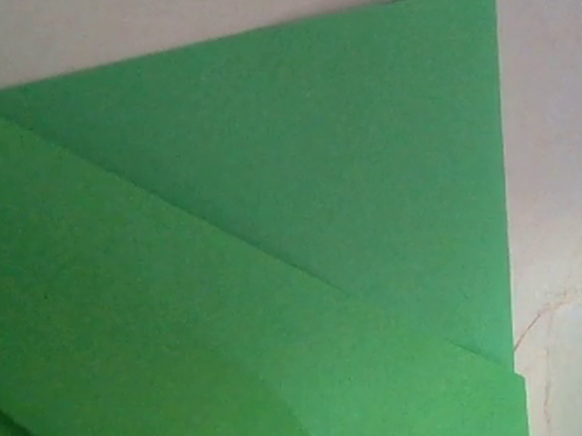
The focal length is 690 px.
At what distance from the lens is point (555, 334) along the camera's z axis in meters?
0.130

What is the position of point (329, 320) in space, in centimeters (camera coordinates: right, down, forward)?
(0.5, 1.3, 8.3)

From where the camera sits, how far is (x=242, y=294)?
0.074 metres

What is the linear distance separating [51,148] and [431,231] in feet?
0.181

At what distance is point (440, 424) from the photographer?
0.339ft

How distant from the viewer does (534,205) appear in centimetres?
11.5

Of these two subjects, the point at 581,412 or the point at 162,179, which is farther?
the point at 581,412

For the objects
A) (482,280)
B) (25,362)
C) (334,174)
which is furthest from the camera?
(482,280)

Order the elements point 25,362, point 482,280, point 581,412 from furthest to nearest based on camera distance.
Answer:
point 581,412 > point 482,280 > point 25,362

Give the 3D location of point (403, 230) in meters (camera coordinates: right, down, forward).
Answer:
(0.015, 0.002, 0.091)

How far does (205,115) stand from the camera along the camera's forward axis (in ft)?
0.225

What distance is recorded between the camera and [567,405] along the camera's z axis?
5.52 inches

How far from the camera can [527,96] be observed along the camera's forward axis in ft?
0.354

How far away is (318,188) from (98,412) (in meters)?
0.034

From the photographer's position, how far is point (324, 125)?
7.9 cm

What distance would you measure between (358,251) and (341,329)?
1.0 centimetres

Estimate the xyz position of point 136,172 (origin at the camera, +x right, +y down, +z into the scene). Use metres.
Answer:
(-0.014, -0.004, 0.064)

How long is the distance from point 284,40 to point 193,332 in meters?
0.032

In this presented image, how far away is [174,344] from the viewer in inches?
2.73

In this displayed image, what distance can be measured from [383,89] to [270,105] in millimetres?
18

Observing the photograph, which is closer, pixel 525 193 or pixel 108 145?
pixel 108 145

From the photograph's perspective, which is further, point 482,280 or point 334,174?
point 482,280
